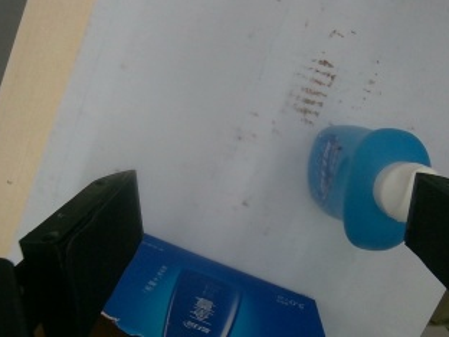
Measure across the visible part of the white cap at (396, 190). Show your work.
Real span ≈ 3.0 cm
Edge pixels: (384, 211), (413, 163)
Apparent span = √((413 − 384)² + (211 − 163)²) = 56 px
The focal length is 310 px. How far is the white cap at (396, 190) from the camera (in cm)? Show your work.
Distance from the camera = focal length × real span / apparent span = 310 × 3.0 / 56 = 16.6 cm
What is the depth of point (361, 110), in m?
0.347
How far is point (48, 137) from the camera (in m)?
0.380
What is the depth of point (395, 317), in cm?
37.4
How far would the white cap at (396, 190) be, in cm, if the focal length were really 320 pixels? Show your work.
Distance from the camera = focal length × real span / apparent span = 320 × 3.0 / 56 = 17.1 cm
